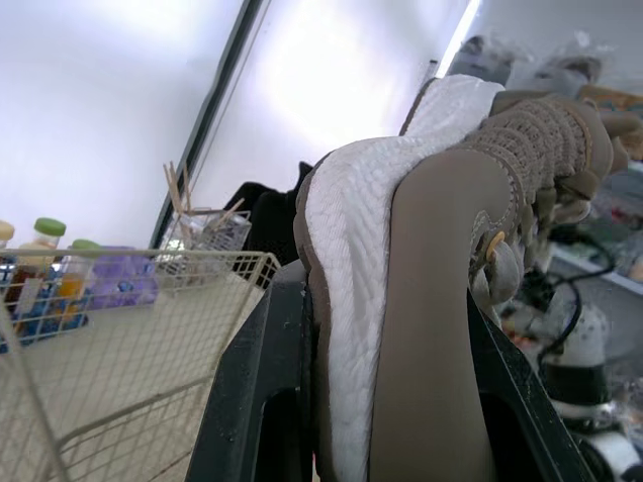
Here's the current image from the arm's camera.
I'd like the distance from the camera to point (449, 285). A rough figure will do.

Roughly 63 millimetres.

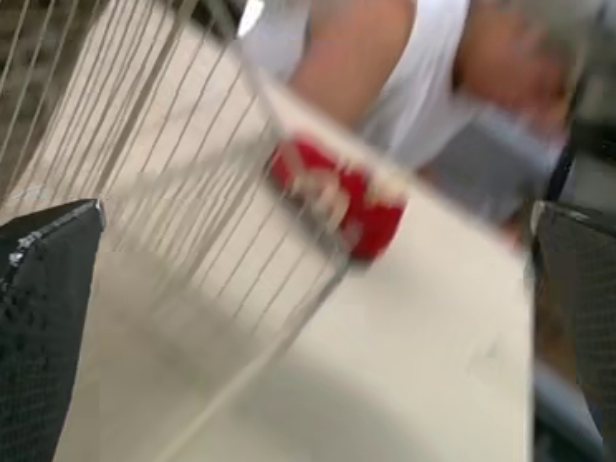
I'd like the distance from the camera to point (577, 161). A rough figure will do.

Roughly 352 millimetres.

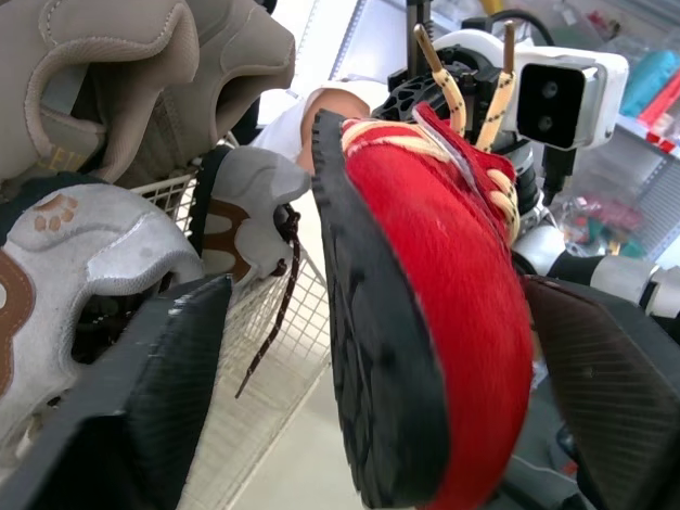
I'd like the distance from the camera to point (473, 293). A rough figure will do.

Roughly 74 millimetres.

